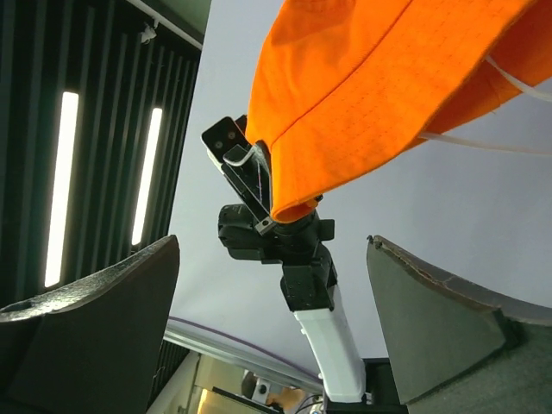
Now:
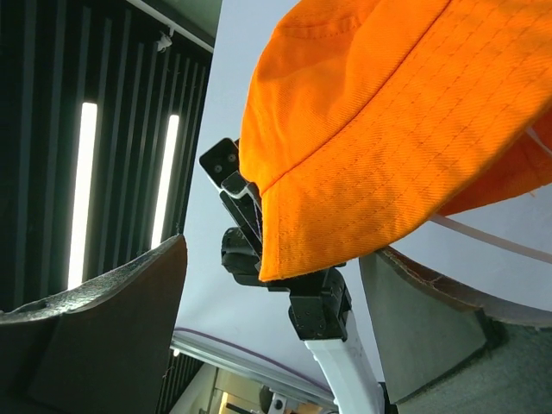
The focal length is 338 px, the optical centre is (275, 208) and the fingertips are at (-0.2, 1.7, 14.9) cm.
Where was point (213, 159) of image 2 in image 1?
[214, 135]
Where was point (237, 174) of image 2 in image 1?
[238, 147]
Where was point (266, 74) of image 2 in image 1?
[279, 40]
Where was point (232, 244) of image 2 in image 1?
[229, 218]
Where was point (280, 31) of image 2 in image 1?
[289, 5]
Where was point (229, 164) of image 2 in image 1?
[229, 141]
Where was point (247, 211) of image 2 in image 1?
[248, 179]
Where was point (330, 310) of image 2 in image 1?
[320, 278]
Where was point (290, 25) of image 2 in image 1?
[297, 0]
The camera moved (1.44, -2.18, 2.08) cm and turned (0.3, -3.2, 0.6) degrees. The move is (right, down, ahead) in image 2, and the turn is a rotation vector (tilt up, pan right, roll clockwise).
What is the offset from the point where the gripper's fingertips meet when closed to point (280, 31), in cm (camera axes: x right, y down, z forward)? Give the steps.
Same point in image 1: (289, 5)
Lens distortion: small
Corrected for the turn = (289, 5) rotated by (-0.3, 3.2, -0.6) degrees = (306, 6)
Disparity in x = 306 - 280 = 26 px
Pixels from centre = 306 - 275 = 31 px
Depth = (focal length · move right - pixels from centre · move ahead) / disparity = (338 · 1.44 - 31 · 2.08) / 26 = (486.72 - 64.48) / 26 = 422.24 / 26 = 16.2 cm
Right of the camera = (x - centre x) · depth / focal length = (280 - 275) · 16.2 / 338 = 0.2 cm
Down from the camera = (y - centre y) · depth / focal length = (31 - 208) · 16.2 / 338 = -8.5 cm
From the fingertips = (right, down, depth) - fingertips = (0.2, -8.5, 16.2) - (-0.2, 1.7, 14.9) = (0.4, -10.2, 1.3) cm
Between the fingers? no
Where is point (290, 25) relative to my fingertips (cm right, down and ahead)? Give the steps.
Same point in image 1: (297, 0)
Lens distortion: small
Corrected for the turn = (297, 0) rotated by (-0.3, 3.2, -0.6) degrees = (314, 1)
Disparity in x = 314 - 290 = 24 px
Pixels from centre = 314 - 275 = 39 px
Depth = (focal length · move right - pixels from centre · move ahead) / disparity = (338 · 1.44 - 39 · 2.08) / 24 = (486.72 - 81.12) / 24 = 405.6 / 24 = 16.9 cm
Right of the camera = (x - centre x) · depth / focal length = (290 - 275) · 16.9 / 338 = 0.7 cm
Down from the camera = (y - centre y) · depth / focal length = (25 - 208) · 16.9 / 338 = -9.1 cm
From the fingertips = (right, down, depth) - fingertips = (0.7, -9.1, 16.9) - (-0.2, 1.7, 14.9) = (0.9, -10.8, 2.0) cm
Between the fingers? no
